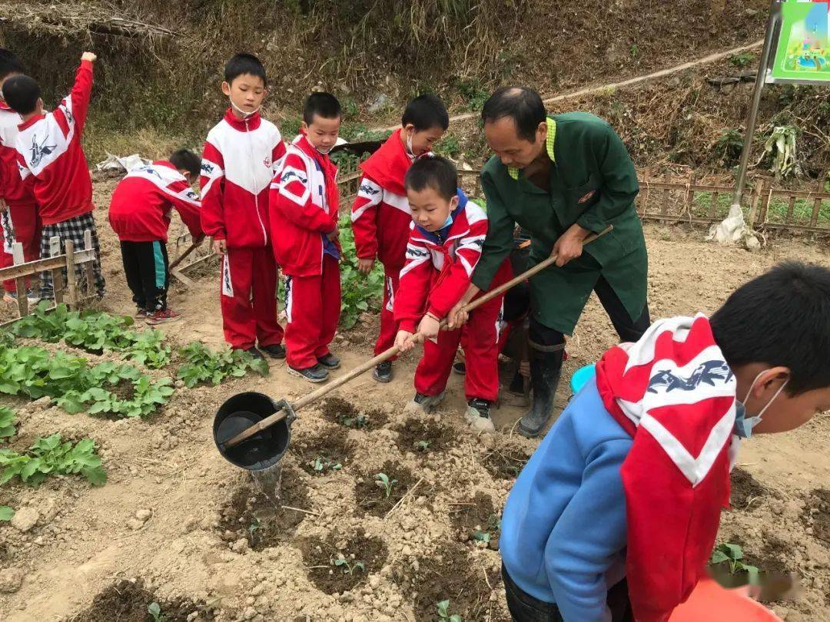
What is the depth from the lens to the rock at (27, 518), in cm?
281.2
